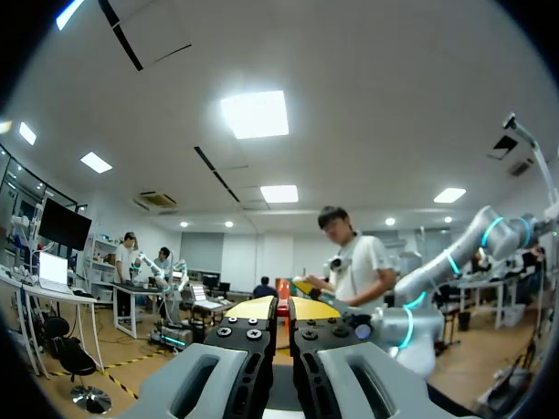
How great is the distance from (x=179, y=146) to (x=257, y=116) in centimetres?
114.4

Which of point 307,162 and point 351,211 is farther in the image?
point 351,211

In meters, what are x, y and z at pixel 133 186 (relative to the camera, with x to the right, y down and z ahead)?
(-2.899, -0.473, 3.036)

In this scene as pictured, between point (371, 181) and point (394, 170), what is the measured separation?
46.7cm

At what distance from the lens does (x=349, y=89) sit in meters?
1.407

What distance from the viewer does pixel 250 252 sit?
210.86 inches

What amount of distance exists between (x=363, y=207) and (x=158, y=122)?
13.452 feet

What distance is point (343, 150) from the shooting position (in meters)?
2.257

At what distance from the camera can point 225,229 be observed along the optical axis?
5291 mm

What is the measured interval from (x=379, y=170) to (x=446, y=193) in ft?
7.200

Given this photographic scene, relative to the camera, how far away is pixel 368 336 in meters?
0.293

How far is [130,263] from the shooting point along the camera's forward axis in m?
2.577

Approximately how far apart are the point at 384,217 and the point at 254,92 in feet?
13.633

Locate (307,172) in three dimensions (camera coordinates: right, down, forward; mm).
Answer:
(407, -551, 2791)

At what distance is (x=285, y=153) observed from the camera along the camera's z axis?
2390 mm

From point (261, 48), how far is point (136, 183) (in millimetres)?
3276

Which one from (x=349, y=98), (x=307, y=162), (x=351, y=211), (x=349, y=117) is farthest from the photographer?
(x=351, y=211)

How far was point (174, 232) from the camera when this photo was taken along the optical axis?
18.634ft

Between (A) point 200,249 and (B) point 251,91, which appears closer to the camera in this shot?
(B) point 251,91

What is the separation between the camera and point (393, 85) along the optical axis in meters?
1.249

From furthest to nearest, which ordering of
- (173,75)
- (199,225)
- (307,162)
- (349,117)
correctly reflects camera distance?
(199,225), (307,162), (349,117), (173,75)

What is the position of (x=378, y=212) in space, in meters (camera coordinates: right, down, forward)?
(2.244, 0.052, 3.994)
